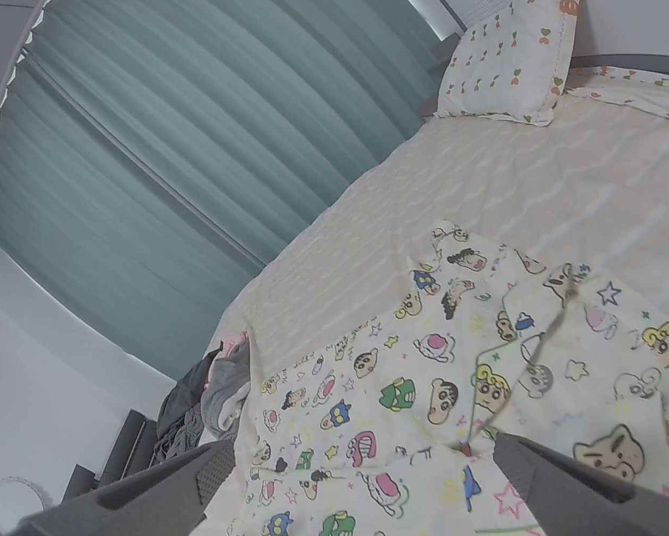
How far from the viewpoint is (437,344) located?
315 mm

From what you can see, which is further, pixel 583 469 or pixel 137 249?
pixel 137 249

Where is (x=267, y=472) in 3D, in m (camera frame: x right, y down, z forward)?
(-0.109, 0.307, 0.350)

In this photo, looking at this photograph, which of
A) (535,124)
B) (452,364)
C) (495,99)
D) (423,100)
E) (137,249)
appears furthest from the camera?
(137,249)

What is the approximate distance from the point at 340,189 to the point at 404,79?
720 millimetres

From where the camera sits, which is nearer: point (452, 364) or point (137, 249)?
point (452, 364)

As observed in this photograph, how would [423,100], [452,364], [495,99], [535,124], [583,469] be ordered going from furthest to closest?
[423,100]
[495,99]
[535,124]
[452,364]
[583,469]

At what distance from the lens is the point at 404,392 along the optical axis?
314mm

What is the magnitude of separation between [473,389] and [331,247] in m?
0.727

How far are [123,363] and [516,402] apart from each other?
291.5 centimetres

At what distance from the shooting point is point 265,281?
1.347m

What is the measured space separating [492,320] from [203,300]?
2.064 m

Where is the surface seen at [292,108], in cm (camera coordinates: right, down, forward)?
(-23.8, -86.6, 142.0)

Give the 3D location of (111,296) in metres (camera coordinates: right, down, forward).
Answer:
(-1.811, 0.172, 1.908)

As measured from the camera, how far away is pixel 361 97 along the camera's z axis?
1.402 metres

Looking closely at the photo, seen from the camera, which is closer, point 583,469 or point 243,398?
point 583,469

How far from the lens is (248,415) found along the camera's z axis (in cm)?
56.8

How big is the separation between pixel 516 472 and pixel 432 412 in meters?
0.235

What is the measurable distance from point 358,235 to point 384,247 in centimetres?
20.2

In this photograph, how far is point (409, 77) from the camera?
135.1cm

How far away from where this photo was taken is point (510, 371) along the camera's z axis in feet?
0.717

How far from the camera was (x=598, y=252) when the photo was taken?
0.743 feet

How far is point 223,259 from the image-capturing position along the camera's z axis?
5.965 ft
